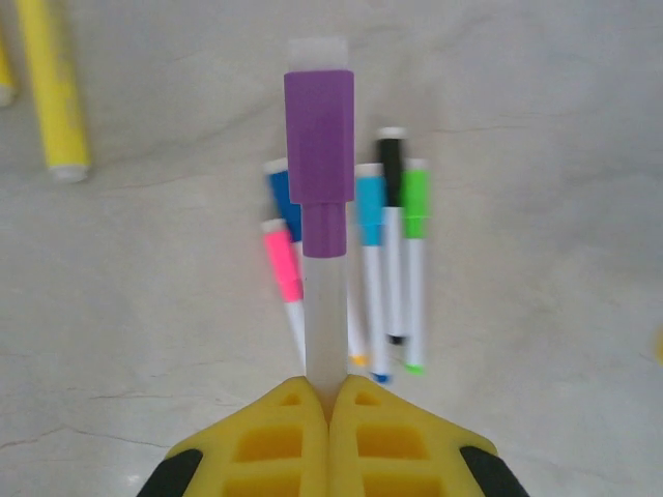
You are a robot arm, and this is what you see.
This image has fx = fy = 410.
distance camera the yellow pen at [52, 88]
That's 16.8cm.
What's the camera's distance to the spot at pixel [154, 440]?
Its depth is about 19.4cm.
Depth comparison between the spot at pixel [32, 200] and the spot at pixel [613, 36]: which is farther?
The spot at pixel [613, 36] is more distant.
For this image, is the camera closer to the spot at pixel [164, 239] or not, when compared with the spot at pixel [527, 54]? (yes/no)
yes
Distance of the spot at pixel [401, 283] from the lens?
21.5cm from the camera.
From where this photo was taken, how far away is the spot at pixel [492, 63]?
It's 23.4cm away.
